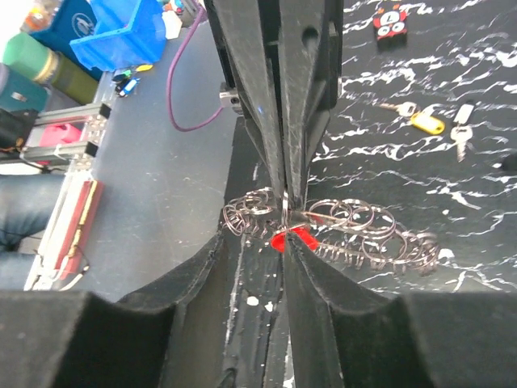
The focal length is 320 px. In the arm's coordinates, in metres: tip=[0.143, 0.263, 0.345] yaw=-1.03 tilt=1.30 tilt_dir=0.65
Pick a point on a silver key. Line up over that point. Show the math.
Silver key: pixel (460, 133)
Going straight down, the gripper lands at: (347, 303)
Offset right in the picture ≈ 0.185 m
Offset up in the picture ≈ 0.223 m
Picture right, in the arm's axes = (cos(yaw), sin(yaw)) = (cos(-1.03), sin(-1.03)) = (0.515, -0.857)
Picture up, in the arm's axes = (-sin(yaw), cos(yaw)) = (0.857, 0.515)
Move = offset right · picture right + offset up · picture up = 0.185 · (0.515, -0.857) + 0.223 · (0.857, 0.515) = (0.286, -0.044) m
Target = tip + move = (0.143, 0.263) + (0.286, -0.044) = (0.429, 0.219) m
Length of the move = √(0.286² + (-0.044)²) = 0.289 m
Lined up already (within 0.02 m)? 0.289 ≥ 0.02, so no
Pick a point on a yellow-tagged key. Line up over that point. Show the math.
Yellow-tagged key: pixel (424, 121)
Going straight down, the gripper lands at: (347, 303)
Offset right in the picture ≈ 0.142 m
Offset up in the picture ≈ 0.253 m
Picture right, in the arm's axes = (cos(yaw), sin(yaw)) = (cos(-1.03), sin(-1.03)) = (0.515, -0.857)
Picture up, in the arm's axes = (-sin(yaw), cos(yaw)) = (0.857, 0.515)
Move = offset right · picture right + offset up · picture up = 0.142 · (0.515, -0.857) + 0.253 · (0.857, 0.515) = (0.290, 0.009) m
Target = tip + move = (0.143, 0.263) + (0.290, 0.009) = (0.433, 0.272) m
Length of the move = √(0.290² + 0.009²) = 0.290 m
Lined up already (within 0.02 m)? 0.290 ≥ 0.02, so no
